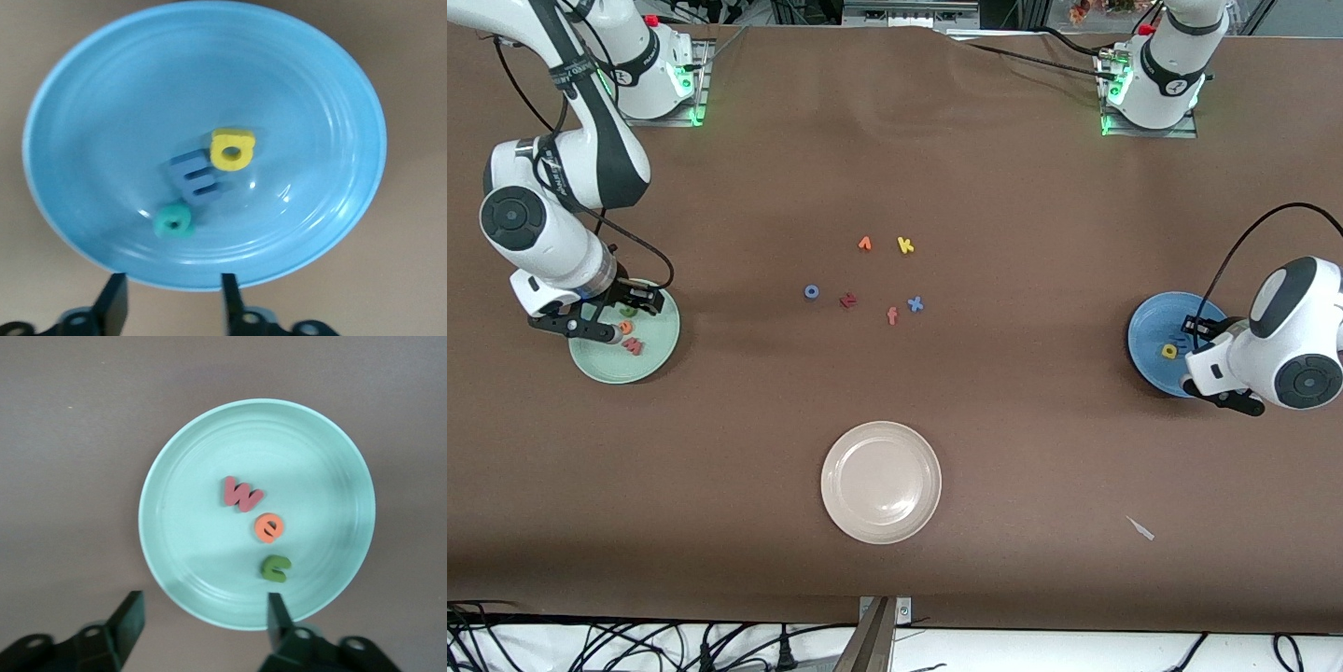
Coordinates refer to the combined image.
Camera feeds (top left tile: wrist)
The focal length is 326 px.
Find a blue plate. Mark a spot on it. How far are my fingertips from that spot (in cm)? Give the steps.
Where the fingertips would meet: at (173, 290), depth ≈ 16.4 cm
Blue plate: at (91, 88), depth ≈ 16.2 cm
Ahead = object depth − fingertip depth = 16.2 − 16.4 = -0.2 cm
Right of the fingertips ≈ -4.1 cm
Down from the fingertips ≈ -10.2 cm
Total distance = √(ahead² + right² + down²) = √((-0.2)² + (-4.1)² + (-10.2)²) = 11.0 cm
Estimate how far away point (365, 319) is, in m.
0.318
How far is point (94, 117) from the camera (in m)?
0.174
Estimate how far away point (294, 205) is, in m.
0.211
